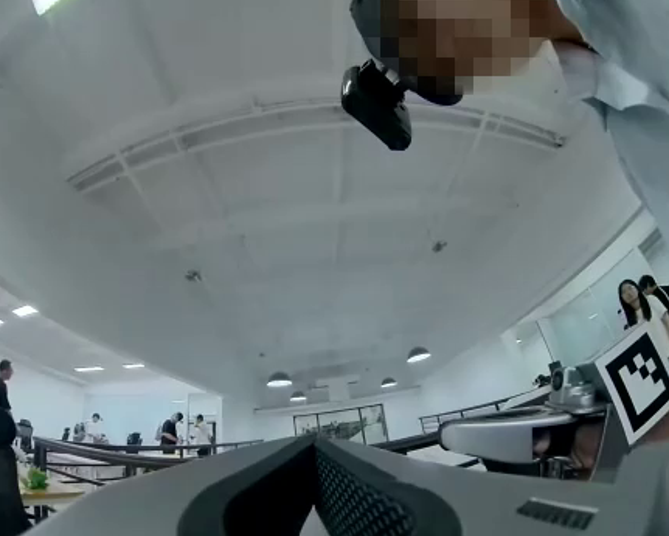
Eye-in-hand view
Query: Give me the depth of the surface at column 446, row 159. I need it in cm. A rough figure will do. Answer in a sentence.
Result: I'd estimate 270 centimetres.
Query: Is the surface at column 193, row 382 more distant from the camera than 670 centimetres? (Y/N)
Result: N
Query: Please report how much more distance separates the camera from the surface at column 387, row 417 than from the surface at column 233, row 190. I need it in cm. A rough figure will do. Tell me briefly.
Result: Close to 325 centimetres.
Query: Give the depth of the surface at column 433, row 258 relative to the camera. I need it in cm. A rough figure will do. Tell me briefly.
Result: 414 centimetres, roughly.
